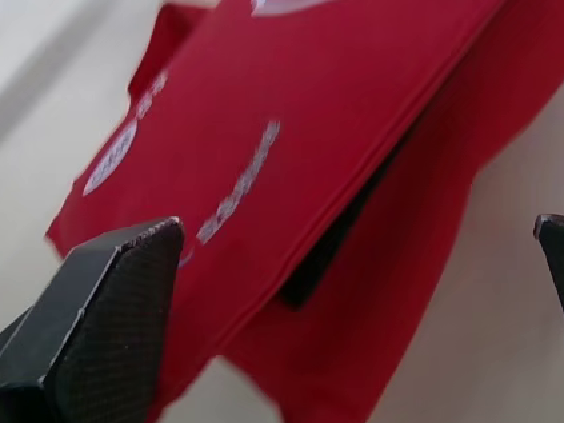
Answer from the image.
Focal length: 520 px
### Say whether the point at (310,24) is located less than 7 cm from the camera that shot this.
No

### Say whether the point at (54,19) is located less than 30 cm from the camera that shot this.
No

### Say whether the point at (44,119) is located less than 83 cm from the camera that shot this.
Yes

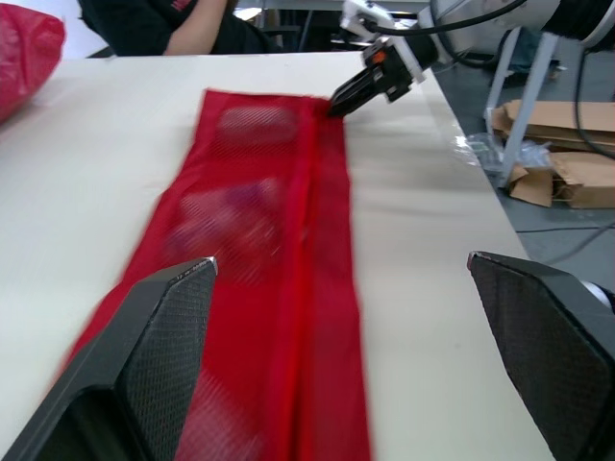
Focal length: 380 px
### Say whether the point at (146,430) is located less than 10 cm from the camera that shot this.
Yes

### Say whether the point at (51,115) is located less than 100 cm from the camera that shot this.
Yes

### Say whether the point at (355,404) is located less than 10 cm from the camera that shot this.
No

